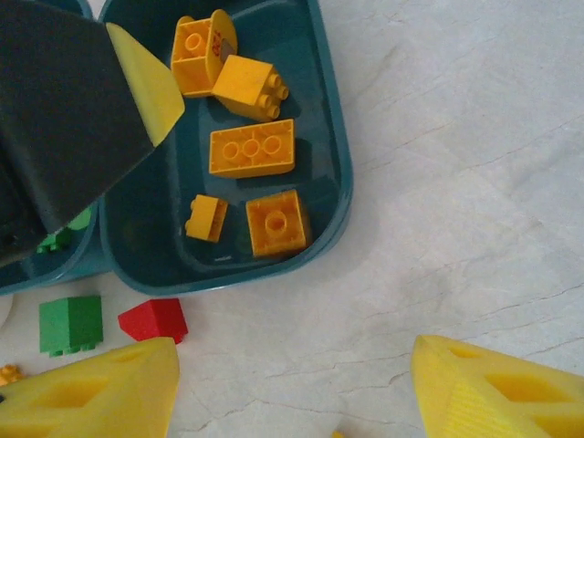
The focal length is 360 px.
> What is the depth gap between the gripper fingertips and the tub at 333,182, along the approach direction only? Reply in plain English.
In the pointing direction, the distance still to close between the jaws and the tub at 333,182 is 167 mm.
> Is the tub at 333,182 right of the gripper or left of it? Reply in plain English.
Relative to my fingers, the tub at 333,182 is on my right.
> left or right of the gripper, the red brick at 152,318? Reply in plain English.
Relative to the gripper, the red brick at 152,318 is on the left.
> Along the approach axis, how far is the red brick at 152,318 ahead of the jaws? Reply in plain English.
Counting only the direction the gripper points, the red brick at 152,318 is ahead of the jaw tips by 122 mm.
